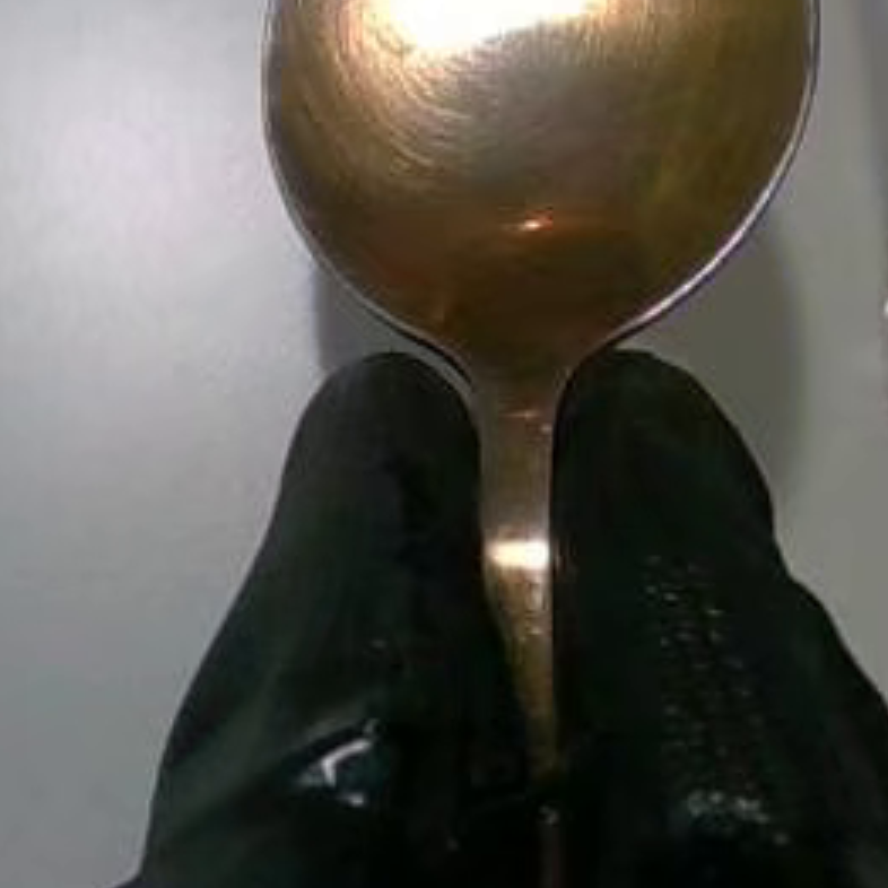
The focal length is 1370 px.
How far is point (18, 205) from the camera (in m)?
0.12
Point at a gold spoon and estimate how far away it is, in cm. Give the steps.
Pixel: (537, 72)
Opposite edges: (267, 98), (713, 268)
Span in the image = sqrt((713 - 267)^2 + (268 - 98)^2) = 477 px
True span ≈ 3.9 cm
Distance from the camera = focal length * true span / span in the image = 1370 * 3.9 / 477 = 11.2 cm
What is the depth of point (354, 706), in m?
0.06
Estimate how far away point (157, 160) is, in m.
0.13
